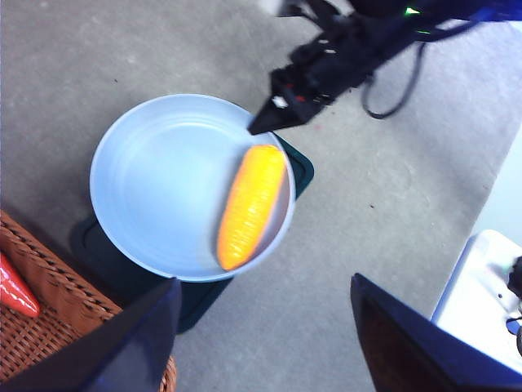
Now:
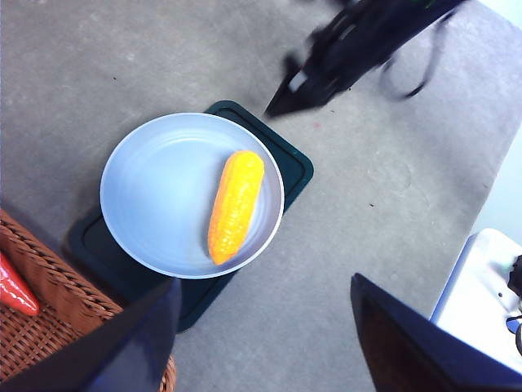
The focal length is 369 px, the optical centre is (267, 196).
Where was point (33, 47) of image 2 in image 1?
[35, 49]
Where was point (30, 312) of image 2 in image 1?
[31, 313]
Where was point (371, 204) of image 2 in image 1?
[371, 205]
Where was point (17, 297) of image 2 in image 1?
[18, 298]
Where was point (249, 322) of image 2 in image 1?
[250, 323]
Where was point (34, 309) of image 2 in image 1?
[35, 311]
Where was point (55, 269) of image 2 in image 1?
[56, 270]
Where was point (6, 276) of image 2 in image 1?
[7, 277]
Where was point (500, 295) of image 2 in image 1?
[500, 296]
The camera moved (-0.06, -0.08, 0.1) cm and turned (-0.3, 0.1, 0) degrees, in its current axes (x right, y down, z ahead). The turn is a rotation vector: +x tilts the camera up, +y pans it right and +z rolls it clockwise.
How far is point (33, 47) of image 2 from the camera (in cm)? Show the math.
In image 1: (35, 49)
Lens distortion: small
Without the rotation = (35, 49) rotated by (0.3, -0.1, 0) degrees = (34, 47)
Parallax in x = 34 - 33 = 1 px, too small to triangulate
Depth ~ 49.3 cm
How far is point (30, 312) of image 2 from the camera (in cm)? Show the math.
In image 1: (31, 313)
Lens distortion: small
Without the rotation = (31, 313) rotated by (0.3, -0.1, 0) degrees = (30, 311)
Parallax in y = 311 - 312 = -1 px, too small to triangulate
Depth ~ 34.7 cm
